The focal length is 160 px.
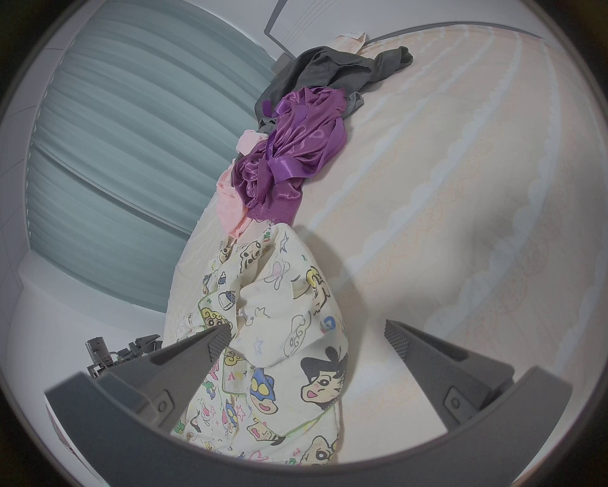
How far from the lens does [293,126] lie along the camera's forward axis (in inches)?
8.64

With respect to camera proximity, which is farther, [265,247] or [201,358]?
[265,247]

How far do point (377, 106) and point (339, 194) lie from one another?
0.584 feet

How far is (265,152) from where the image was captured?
0.25 m

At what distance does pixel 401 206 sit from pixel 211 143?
151.3 centimetres

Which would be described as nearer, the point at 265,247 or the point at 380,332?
the point at 380,332

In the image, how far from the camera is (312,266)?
0.470 ft

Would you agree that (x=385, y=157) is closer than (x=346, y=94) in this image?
Yes

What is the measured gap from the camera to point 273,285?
17.4cm

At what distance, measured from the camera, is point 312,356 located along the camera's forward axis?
0.10 m

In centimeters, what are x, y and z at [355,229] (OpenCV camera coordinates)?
(4.9, -1.4, 15.1)

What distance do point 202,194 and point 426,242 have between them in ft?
5.39

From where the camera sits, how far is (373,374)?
0.293ft

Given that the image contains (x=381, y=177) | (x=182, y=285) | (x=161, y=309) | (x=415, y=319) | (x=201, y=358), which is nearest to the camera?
(x=201, y=358)

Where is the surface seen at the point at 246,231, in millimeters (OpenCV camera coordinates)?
(-118, -26, 328)

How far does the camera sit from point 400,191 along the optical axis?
13.1 centimetres

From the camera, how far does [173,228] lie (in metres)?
1.36

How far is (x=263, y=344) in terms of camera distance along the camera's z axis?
0.17 metres

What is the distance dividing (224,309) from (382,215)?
0.23 m

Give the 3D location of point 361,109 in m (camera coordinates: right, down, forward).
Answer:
(0.100, -0.232, 0.226)

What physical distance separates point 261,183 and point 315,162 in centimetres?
8.8

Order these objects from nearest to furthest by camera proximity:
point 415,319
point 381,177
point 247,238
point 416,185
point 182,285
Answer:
1. point 415,319
2. point 416,185
3. point 381,177
4. point 247,238
5. point 182,285

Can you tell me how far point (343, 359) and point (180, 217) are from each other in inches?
69.47
